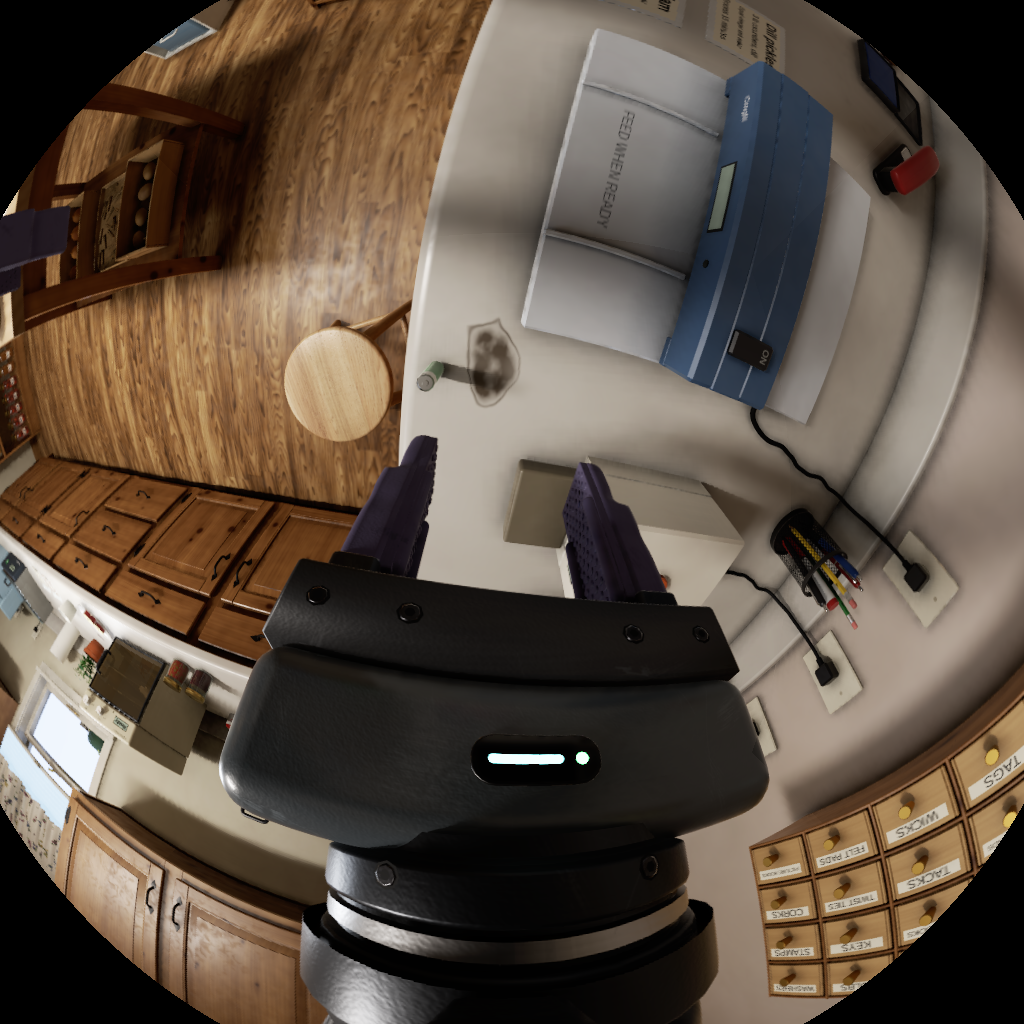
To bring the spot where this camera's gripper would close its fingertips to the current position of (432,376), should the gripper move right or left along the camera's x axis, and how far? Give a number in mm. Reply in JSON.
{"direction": "left", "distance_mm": 56}

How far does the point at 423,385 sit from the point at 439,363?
0.045m

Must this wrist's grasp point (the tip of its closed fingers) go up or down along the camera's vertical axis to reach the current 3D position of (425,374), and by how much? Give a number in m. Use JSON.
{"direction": "up", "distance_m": 0.087}

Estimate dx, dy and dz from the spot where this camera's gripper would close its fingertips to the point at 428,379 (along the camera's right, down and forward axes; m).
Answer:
(-0.059, -0.083, 0.094)

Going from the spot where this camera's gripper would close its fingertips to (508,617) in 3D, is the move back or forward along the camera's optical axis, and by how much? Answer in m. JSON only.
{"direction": "back", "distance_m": 0.089}

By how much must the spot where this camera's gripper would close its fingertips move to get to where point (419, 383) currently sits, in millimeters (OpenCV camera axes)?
(-66, -81, 95)

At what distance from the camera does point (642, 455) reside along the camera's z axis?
1.126ft

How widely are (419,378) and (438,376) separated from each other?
0.073 feet

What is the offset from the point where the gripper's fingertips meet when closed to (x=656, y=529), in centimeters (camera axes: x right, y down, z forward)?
(11.6, 2.9, 10.8)

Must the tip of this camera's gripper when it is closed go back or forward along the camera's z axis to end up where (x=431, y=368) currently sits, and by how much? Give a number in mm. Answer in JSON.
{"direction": "forward", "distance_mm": 107}

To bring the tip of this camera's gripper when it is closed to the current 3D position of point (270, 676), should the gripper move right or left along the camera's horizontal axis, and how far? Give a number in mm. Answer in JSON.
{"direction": "left", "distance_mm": 34}

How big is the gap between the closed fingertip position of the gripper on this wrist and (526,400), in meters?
0.178

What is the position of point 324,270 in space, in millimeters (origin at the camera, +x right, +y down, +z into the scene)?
(-638, -822, 895)

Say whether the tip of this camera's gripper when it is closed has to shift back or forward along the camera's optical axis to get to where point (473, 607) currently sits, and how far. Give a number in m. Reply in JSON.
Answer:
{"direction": "back", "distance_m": 0.089}

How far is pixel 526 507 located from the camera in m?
0.347

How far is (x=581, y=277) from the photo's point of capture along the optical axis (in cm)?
22.0

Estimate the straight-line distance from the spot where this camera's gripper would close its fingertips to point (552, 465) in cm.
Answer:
19.6

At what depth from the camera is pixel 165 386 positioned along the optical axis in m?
1.029

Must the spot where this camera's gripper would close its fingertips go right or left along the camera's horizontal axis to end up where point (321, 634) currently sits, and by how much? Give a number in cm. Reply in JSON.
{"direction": "left", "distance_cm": 2.8}
